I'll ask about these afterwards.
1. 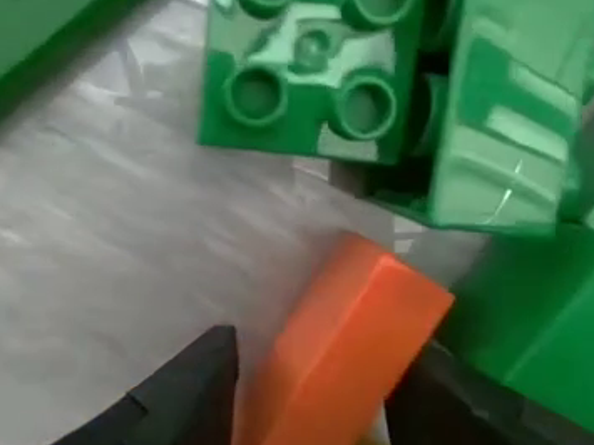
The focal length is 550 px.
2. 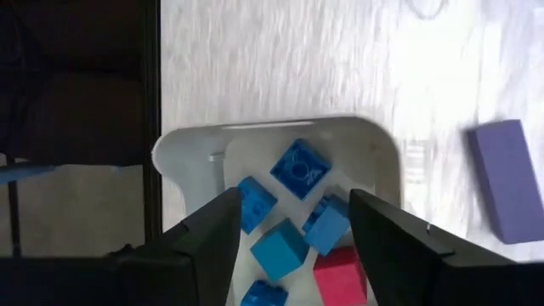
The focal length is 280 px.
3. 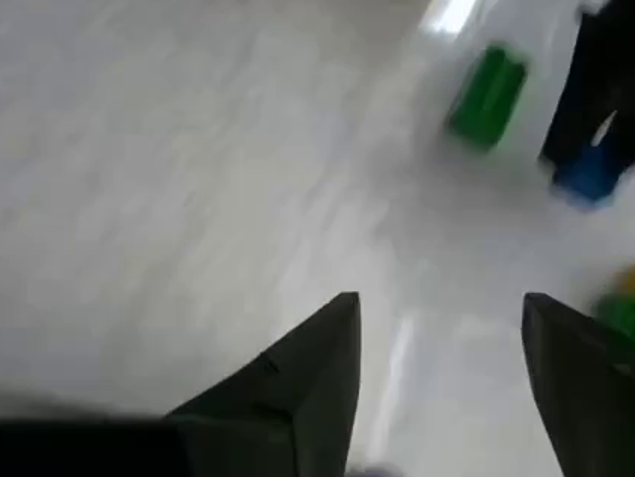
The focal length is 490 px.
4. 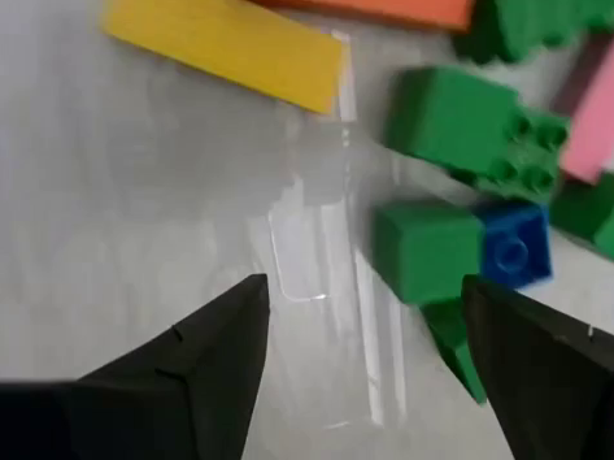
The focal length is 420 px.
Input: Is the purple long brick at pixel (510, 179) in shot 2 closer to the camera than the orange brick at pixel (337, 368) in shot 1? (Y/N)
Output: N
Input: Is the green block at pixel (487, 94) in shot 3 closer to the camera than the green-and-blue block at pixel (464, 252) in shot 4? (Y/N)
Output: N
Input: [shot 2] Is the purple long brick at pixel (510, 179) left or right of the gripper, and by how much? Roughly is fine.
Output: right: 14 centimeters
